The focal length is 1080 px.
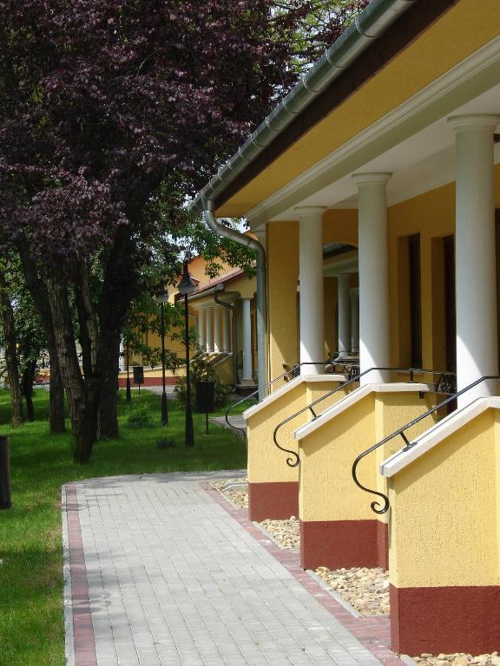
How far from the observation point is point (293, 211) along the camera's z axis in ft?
36.7

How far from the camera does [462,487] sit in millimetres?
6262

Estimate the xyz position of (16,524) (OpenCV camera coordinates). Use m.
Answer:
(-2.47, 2.02, 11.42)

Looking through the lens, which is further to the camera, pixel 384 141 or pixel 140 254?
pixel 140 254

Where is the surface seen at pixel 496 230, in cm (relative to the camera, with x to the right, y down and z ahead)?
(207, -86, 904)

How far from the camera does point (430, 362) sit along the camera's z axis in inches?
412

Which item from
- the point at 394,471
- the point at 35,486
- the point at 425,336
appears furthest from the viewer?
the point at 35,486

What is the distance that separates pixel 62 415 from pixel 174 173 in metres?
9.53

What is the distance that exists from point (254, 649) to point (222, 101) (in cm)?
1090

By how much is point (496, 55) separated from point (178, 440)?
16.5 meters

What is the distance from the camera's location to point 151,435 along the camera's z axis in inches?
891

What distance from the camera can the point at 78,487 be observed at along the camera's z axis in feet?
47.1

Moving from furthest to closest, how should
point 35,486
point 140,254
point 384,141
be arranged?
point 140,254 → point 35,486 → point 384,141

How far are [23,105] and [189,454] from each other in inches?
251

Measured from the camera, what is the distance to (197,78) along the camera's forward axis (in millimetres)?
15938

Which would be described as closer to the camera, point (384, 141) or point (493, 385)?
point (493, 385)

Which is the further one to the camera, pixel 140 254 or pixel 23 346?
pixel 23 346

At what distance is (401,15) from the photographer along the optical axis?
4.97 metres

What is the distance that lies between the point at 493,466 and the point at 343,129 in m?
2.64

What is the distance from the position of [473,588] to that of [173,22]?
11.6m

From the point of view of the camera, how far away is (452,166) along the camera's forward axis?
8938mm

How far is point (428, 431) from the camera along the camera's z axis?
20.6 feet

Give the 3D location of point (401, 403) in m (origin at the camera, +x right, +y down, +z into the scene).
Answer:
(1.16, 0.54, 8.26)
